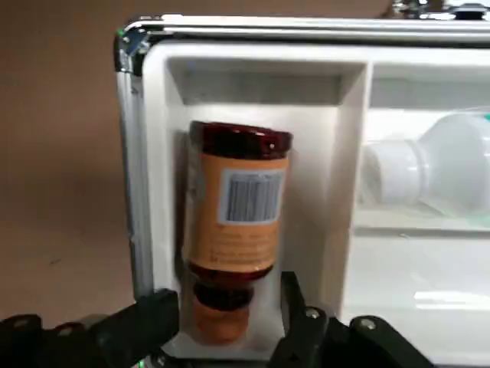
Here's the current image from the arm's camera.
**Where does the hydrogen peroxide at pixel (449, 165) sit laterally compared with the fingertips?
Options: left: 90 millimetres | right: 90 millimetres**
right: 90 millimetres

**Could you tell me how far to the left or right the iodophor at pixel (237, 207) is from the fingers? [mm] A rough figure will do.**
Right: 5 millimetres.

